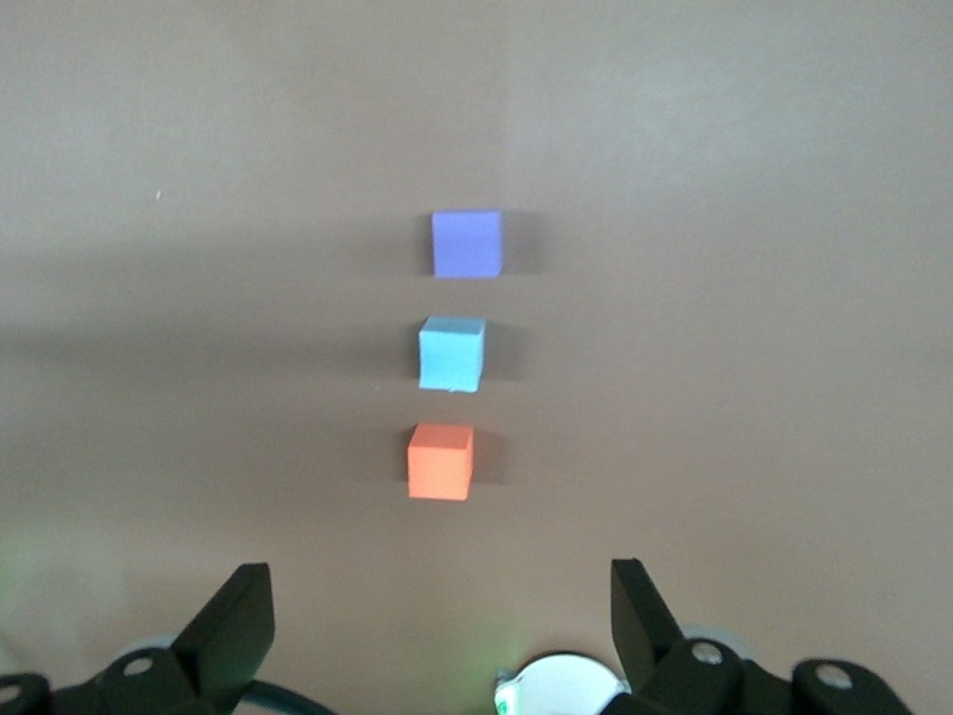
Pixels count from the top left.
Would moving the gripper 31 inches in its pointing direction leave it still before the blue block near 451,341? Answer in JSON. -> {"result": false}
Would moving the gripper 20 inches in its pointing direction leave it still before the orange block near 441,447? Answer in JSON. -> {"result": false}
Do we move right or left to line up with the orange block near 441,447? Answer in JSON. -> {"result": "left"}
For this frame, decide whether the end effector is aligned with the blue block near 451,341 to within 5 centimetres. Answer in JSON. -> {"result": true}
